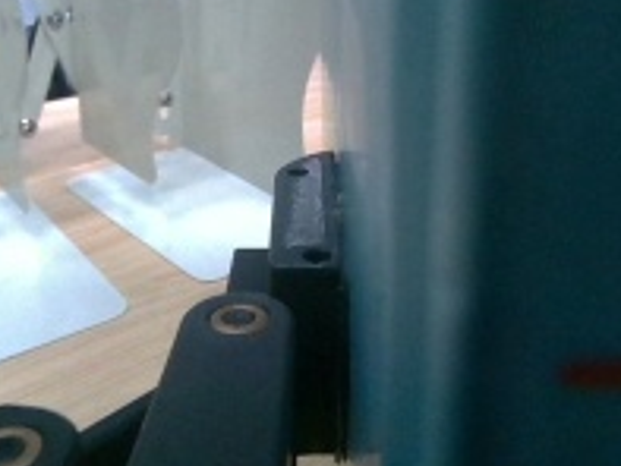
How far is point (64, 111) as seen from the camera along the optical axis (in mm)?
491

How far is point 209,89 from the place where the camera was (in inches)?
16.13

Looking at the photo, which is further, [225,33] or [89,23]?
[225,33]

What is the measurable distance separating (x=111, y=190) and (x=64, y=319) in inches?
4.71

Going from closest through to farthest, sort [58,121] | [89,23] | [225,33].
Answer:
1. [89,23]
2. [225,33]
3. [58,121]

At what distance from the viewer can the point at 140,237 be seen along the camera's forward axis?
1.148 ft

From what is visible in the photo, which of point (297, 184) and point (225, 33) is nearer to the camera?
point (297, 184)

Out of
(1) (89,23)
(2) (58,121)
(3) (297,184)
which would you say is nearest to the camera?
(3) (297,184)

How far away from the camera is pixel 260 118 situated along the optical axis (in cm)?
38.4

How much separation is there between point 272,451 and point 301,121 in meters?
0.31

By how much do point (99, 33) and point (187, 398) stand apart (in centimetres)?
31.9

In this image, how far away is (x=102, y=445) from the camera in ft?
0.25

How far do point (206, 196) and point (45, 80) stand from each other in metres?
0.11

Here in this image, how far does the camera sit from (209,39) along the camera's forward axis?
1.297ft

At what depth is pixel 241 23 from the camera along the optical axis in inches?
14.62

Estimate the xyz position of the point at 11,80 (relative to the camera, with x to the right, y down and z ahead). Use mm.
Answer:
(-139, -71, 313)

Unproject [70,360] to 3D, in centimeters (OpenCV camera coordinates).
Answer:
(-9.3, 4.9, 26.8)

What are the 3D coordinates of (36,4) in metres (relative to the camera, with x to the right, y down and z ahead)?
(-0.143, -0.119, 0.348)

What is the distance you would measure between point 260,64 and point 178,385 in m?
0.32

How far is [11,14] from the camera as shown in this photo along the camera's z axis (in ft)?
0.98

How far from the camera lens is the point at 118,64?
1.129ft

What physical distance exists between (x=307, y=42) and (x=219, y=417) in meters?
0.29

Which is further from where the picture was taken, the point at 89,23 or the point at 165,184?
the point at 165,184
